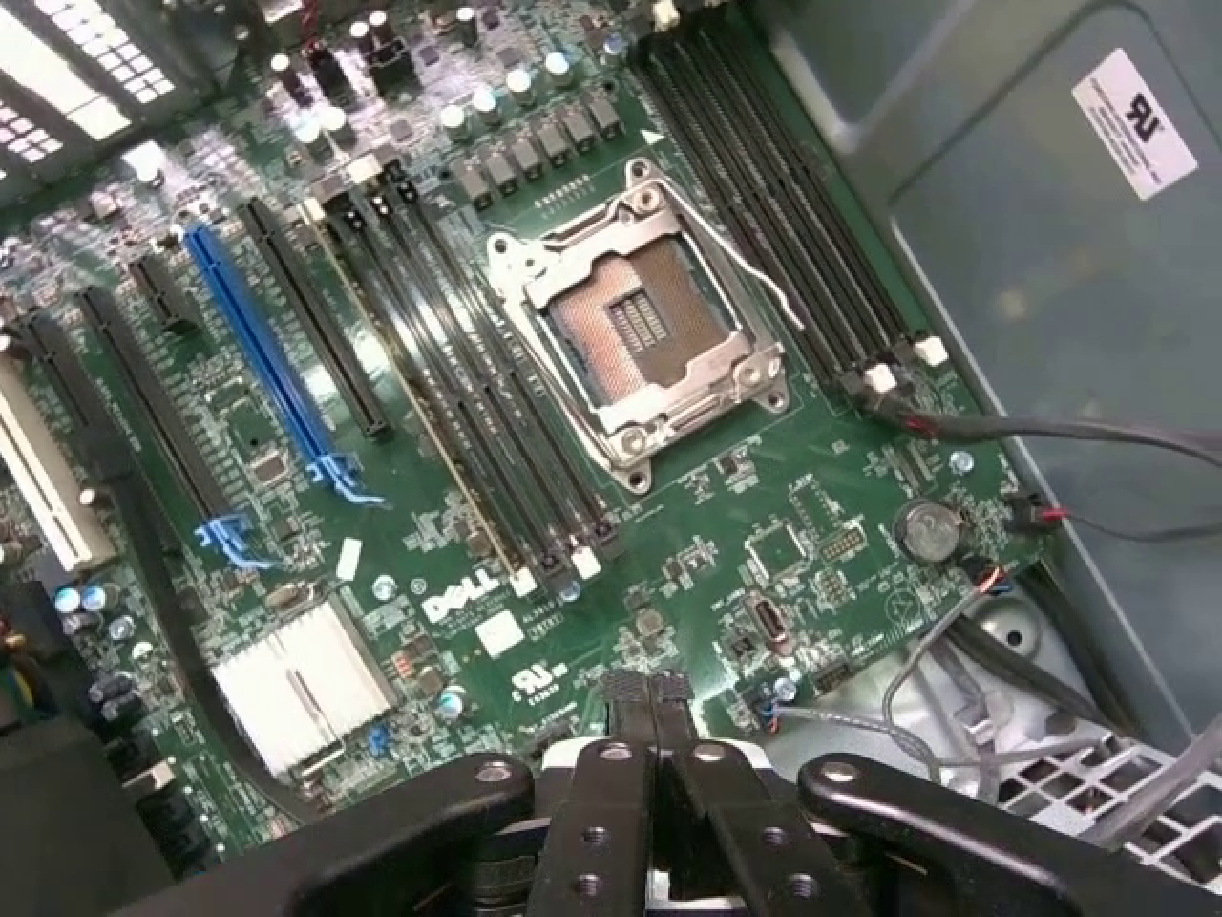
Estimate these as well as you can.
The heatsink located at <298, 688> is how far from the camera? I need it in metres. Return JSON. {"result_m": 0.242}
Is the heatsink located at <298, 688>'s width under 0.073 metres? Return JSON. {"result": true}
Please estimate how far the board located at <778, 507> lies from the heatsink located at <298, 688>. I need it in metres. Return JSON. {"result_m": 0.170}
